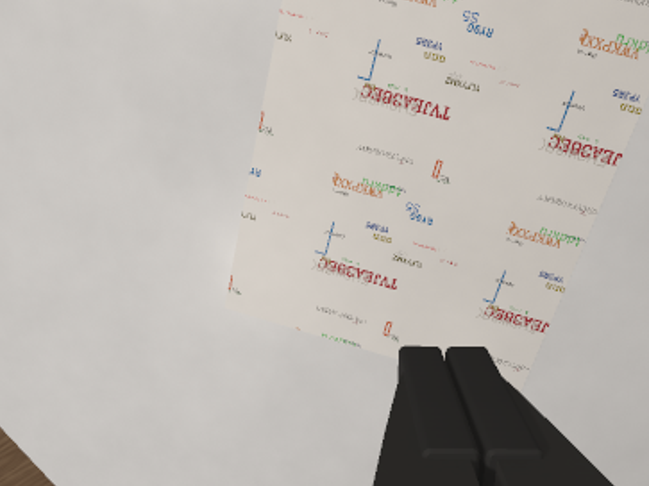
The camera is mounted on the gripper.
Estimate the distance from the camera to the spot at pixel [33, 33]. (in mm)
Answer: 396
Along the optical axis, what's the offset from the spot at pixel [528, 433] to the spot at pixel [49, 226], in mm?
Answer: 356
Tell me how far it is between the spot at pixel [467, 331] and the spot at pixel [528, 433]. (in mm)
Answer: 333
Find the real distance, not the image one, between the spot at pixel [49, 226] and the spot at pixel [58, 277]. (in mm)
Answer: 39
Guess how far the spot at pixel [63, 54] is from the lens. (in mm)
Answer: 397
